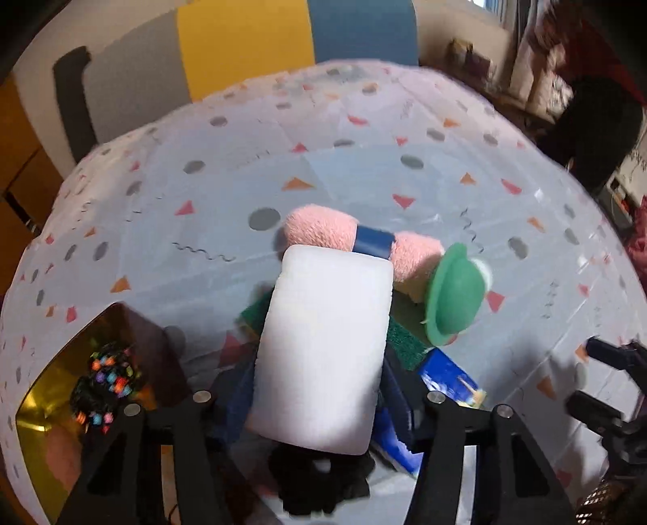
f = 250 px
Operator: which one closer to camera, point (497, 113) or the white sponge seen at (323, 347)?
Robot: The white sponge seen at (323, 347) is closer.
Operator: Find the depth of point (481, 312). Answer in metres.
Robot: Maybe 0.178 m.
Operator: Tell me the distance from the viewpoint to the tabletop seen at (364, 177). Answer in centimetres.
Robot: The tabletop seen at (364, 177) sits about 25.6 cm away.
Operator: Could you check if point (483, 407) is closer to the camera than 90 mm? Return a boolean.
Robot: False
